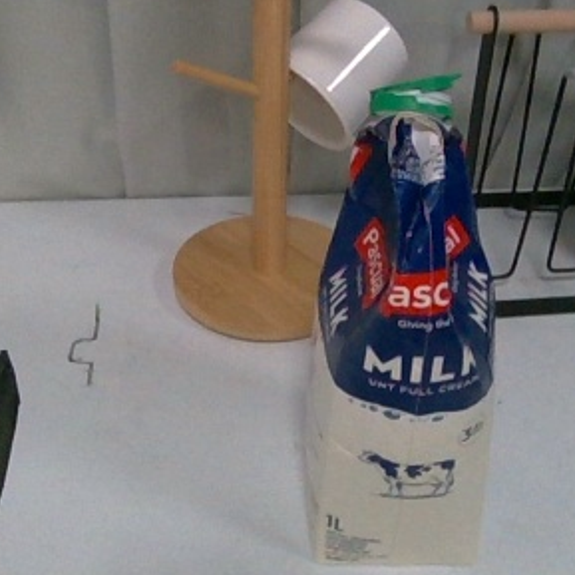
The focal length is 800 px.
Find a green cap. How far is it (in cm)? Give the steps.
Pixel: (424, 96)
Endpoints: (371, 96), (448, 96)
Span in the image = 448 - 371 = 77 px
Physical span ≈ 2.8 cm
Distance = focal length × physical span / span in the image = 800 × 2.8 / 77 = 29.1 cm
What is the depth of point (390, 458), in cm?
30.1
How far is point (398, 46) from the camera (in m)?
0.480
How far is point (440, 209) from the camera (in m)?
0.257
